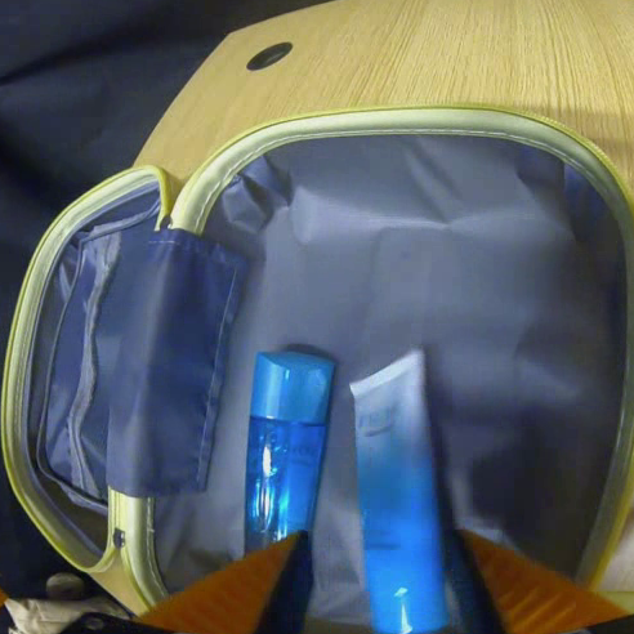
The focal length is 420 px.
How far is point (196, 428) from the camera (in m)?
0.212
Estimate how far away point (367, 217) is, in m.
0.216
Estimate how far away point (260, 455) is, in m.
0.197
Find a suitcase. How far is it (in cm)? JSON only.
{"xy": [383, 123], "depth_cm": 15.9}
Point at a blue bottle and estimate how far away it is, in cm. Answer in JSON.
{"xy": [286, 445], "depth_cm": 19.6}
